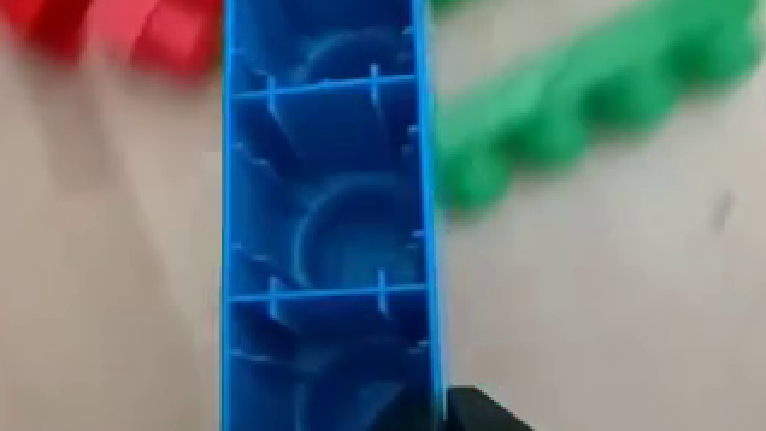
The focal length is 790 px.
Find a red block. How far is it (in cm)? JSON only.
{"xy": [155, 13], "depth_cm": 26.0}
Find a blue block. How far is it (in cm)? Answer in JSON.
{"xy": [333, 309], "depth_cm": 11.8}
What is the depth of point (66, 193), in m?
0.294
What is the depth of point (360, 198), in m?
0.141
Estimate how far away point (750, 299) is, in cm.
27.9
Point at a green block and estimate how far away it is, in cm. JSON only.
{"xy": [680, 44], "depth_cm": 25.0}
